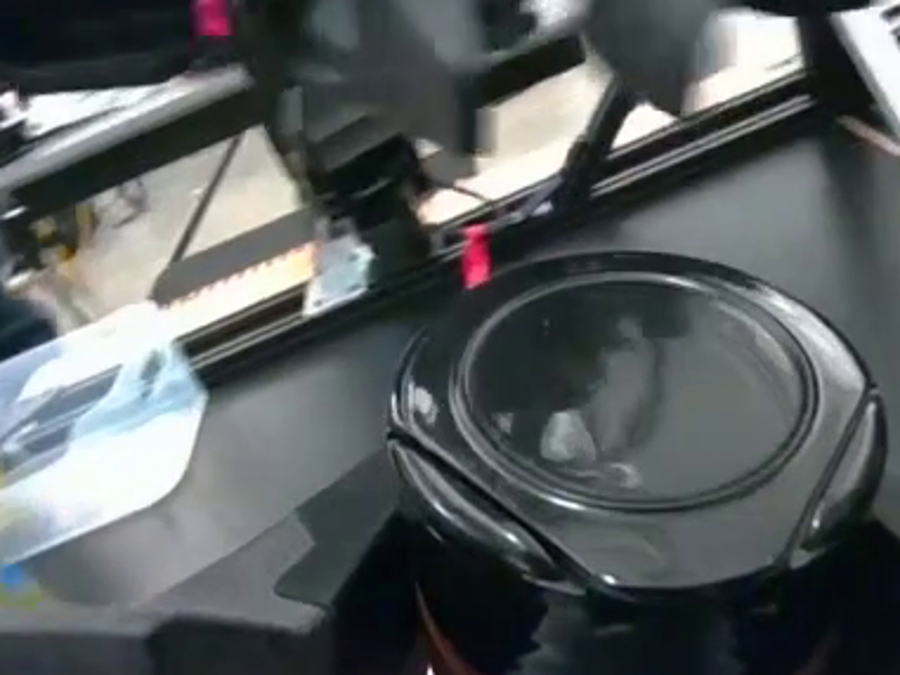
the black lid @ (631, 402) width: 0.042 m
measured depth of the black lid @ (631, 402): 0.071 m
